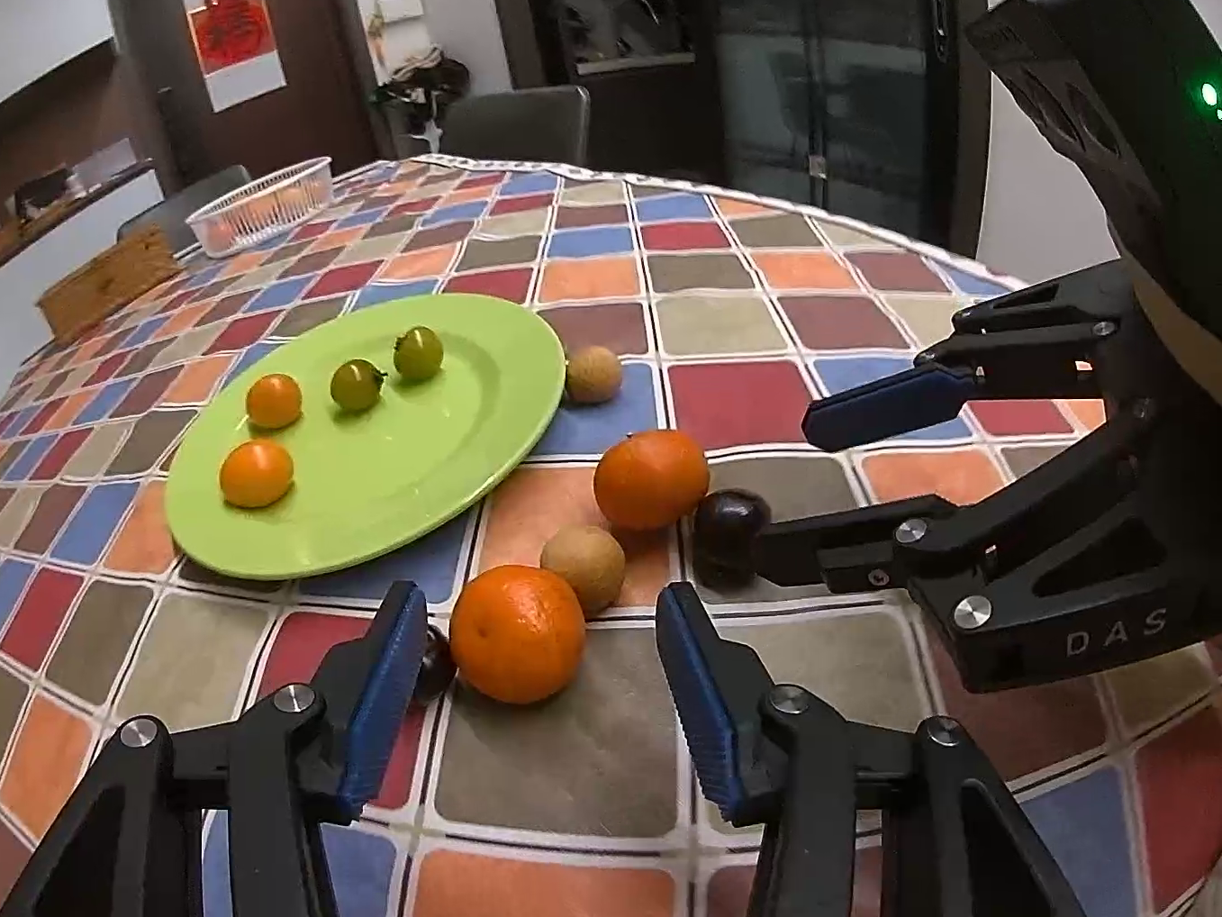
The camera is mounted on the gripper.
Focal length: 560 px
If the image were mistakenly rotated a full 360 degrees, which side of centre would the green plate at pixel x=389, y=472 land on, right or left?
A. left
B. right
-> A.
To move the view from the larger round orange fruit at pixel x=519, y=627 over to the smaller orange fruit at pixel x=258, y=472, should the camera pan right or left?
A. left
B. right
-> A.
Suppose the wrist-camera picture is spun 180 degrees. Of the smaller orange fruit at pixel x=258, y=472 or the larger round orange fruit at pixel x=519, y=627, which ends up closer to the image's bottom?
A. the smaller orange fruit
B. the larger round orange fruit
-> A.
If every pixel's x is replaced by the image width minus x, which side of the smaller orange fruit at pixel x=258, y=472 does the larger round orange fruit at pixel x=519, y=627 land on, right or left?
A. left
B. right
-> A.
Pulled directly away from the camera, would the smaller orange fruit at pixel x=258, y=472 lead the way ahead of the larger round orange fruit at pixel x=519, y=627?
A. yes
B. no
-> A.
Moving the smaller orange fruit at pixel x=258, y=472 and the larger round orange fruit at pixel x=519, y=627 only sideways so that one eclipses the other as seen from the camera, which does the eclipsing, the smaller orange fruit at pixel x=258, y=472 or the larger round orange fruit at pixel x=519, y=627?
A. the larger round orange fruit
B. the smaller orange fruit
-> A.
